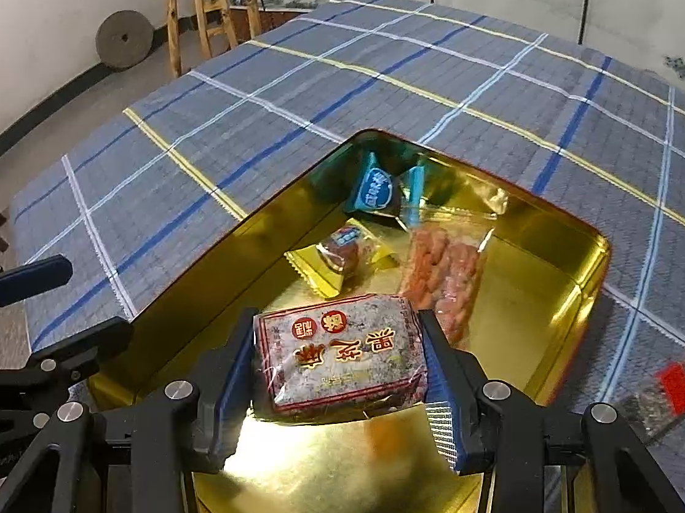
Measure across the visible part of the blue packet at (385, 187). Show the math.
Real span ≈ 4.5 cm
Endpoints: (356, 181), (422, 196)
Span in the image = √((422 − 356)² + (196 − 181)²) = 68 px
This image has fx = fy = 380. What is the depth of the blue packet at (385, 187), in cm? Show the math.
Distance = focal length × real span / span in the image = 380 × 4.5 / 68 = 25.1 cm
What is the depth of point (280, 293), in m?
0.228
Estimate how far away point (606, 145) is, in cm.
27.6
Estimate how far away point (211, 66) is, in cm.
49.4
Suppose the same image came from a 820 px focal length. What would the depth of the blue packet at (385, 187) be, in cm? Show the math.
Distance = focal length × real span / span in the image = 820 × 4.5 / 68 = 54.3 cm
